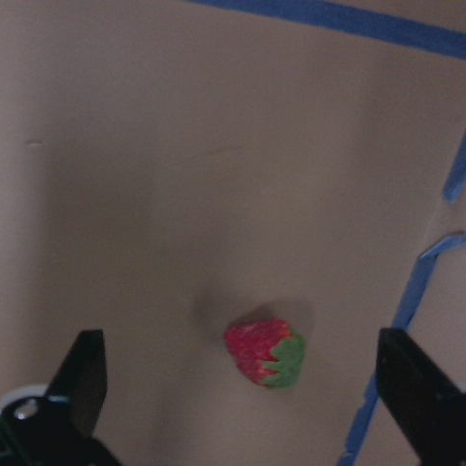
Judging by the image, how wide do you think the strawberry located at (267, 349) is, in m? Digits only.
0.032
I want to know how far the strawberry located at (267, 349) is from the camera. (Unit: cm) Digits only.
19.7
